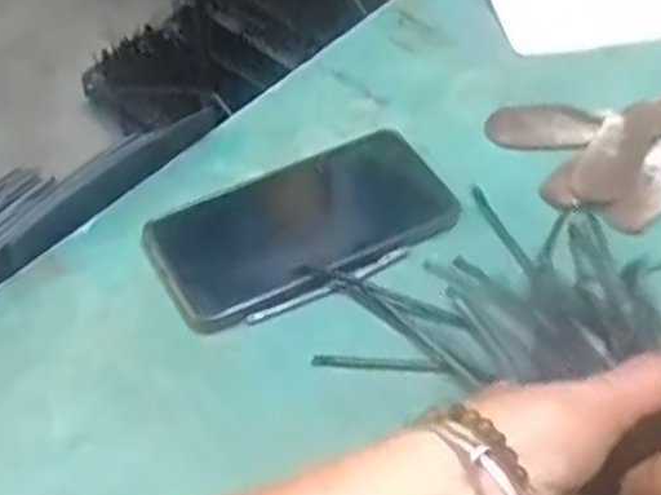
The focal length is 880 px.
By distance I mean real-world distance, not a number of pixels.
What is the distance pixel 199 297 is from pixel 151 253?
3.9 cm

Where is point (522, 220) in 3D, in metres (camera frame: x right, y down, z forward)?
(0.104, -0.015, 0.482)

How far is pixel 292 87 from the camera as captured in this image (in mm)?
549

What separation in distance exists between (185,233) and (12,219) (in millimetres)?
94

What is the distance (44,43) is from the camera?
4.755 feet

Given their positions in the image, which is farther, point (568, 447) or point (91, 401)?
point (91, 401)

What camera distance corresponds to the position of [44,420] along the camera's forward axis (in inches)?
15.75

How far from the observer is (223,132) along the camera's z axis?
517 millimetres

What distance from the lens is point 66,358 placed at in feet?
1.37

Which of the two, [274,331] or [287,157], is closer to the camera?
[274,331]

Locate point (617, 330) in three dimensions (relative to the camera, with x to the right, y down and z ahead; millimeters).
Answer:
(109, 31, 341)

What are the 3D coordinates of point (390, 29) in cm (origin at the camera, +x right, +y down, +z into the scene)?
(4.0, -14.7, 59.3)

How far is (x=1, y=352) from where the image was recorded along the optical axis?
41.6 cm

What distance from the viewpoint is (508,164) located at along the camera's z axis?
52.7cm

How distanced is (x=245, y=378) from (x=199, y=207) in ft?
0.35

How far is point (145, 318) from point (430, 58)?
0.27m

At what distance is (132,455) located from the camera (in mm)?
405

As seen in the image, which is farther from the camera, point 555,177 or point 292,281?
point 555,177

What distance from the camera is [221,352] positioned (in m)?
0.43

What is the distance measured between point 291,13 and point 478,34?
2.683 feet

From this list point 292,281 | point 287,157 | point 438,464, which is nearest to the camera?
point 438,464

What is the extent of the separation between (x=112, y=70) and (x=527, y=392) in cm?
119.7

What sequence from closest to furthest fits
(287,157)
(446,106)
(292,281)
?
(292,281)
(287,157)
(446,106)
